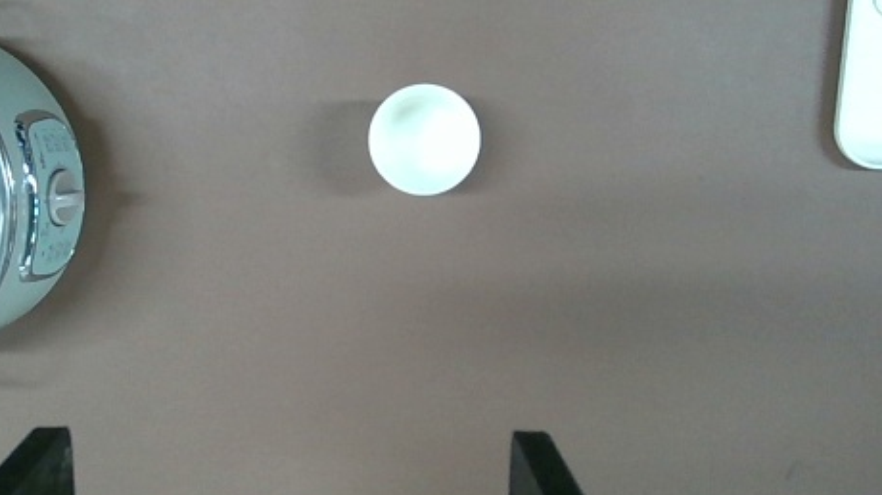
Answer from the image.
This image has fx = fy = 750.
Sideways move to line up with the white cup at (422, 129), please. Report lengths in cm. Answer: right by 7.4 cm
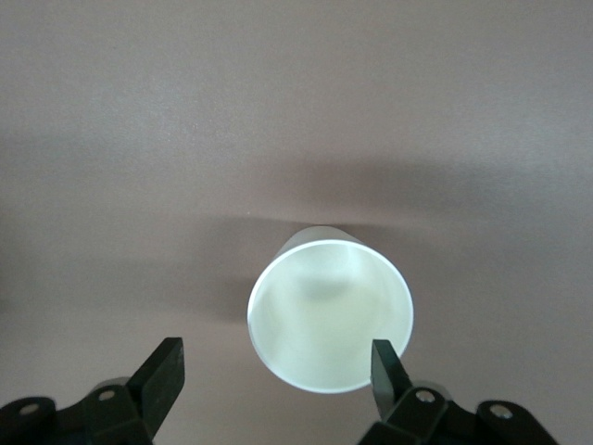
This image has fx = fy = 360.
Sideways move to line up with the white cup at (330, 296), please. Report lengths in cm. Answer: right by 3.1 cm
